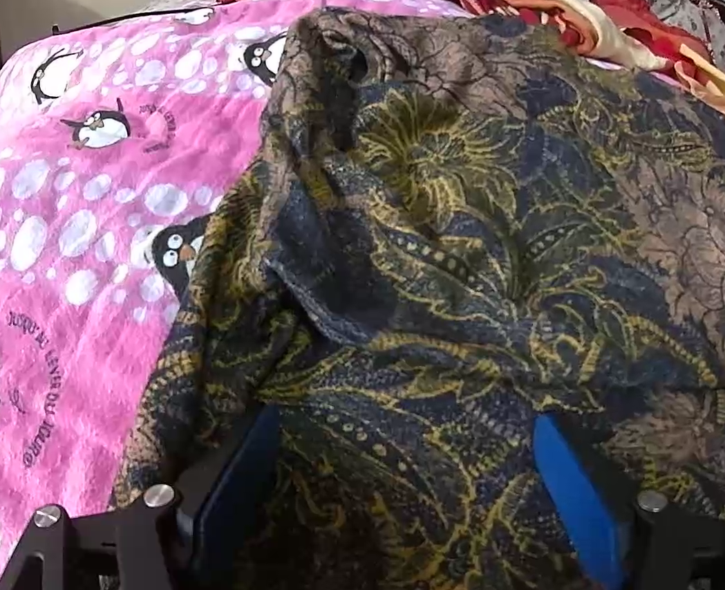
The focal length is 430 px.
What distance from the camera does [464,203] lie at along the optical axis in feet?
0.540

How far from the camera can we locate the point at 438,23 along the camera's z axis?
223 mm

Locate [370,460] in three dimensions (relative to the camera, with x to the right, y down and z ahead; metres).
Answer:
(0.002, 0.044, 0.107)

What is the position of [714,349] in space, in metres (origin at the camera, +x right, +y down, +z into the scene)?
(0.146, 0.023, 0.130)

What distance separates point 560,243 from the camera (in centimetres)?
15.7

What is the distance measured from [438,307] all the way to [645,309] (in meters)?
0.088

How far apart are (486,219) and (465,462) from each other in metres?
0.094

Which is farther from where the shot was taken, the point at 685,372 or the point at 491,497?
the point at 685,372

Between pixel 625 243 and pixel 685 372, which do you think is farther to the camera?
pixel 625 243

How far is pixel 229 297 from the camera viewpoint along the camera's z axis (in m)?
0.124

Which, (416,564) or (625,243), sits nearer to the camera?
(416,564)

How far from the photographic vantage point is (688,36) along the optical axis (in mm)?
617

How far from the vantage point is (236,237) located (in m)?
0.136

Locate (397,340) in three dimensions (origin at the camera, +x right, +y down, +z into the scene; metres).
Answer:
(0.010, 0.013, 0.121)

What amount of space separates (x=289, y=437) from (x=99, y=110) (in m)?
0.208

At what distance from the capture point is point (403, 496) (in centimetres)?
10.1

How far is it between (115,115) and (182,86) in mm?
42

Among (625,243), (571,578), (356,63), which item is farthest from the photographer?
(356,63)

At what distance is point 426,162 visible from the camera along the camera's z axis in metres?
0.184

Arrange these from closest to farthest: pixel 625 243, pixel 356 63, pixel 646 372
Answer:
pixel 646 372 < pixel 625 243 < pixel 356 63

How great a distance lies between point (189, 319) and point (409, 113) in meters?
0.138

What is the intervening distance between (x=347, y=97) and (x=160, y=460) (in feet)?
0.566

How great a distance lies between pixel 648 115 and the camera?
206 mm
